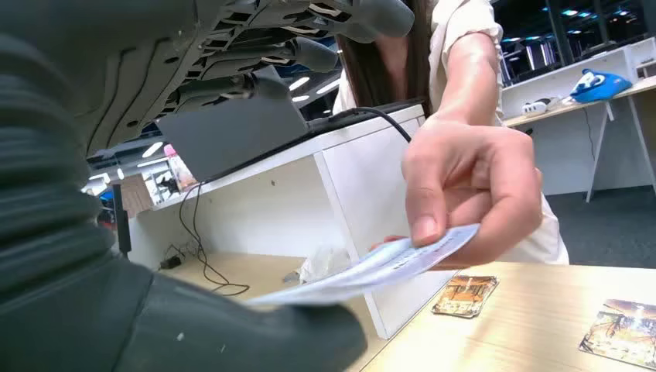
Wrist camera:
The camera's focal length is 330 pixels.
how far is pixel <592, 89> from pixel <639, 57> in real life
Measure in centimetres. 43.5 cm.
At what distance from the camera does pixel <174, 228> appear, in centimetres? 130.7 cm.
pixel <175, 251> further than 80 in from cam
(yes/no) No.
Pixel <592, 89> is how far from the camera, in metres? 1.853 m.
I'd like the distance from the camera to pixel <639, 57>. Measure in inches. 77.3 in.
